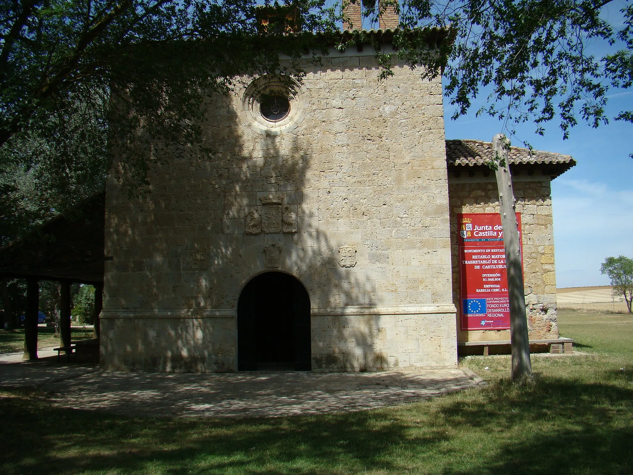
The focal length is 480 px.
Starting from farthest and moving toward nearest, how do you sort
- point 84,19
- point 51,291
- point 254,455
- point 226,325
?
point 51,291 → point 226,325 → point 84,19 → point 254,455

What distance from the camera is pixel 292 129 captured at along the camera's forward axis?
408 inches

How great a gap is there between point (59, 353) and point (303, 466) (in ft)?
37.4

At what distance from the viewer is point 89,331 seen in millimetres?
26812

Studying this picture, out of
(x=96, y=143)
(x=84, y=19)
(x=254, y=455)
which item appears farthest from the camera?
(x=96, y=143)

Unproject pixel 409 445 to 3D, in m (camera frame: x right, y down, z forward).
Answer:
(0.96, 2.15, 4.91)

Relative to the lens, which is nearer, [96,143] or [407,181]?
[96,143]

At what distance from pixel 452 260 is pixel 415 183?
7.82ft

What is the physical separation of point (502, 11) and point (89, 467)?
684cm

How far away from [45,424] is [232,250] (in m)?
4.87

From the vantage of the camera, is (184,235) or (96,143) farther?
(184,235)

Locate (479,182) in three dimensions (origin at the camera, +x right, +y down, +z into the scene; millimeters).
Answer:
(3971, -1341, 11562)

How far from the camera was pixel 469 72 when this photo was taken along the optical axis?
632 centimetres

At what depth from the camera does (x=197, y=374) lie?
9867 mm

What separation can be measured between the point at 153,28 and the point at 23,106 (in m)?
2.43

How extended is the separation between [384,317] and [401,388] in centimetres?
198

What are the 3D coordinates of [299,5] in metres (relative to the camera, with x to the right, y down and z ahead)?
(-0.27, -3.73, 7.64)

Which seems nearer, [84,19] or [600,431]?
[600,431]

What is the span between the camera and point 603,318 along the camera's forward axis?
119 ft

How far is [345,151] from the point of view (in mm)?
10219

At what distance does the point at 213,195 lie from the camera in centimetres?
1037

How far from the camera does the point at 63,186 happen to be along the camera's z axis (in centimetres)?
871

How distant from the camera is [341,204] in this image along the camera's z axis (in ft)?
33.1
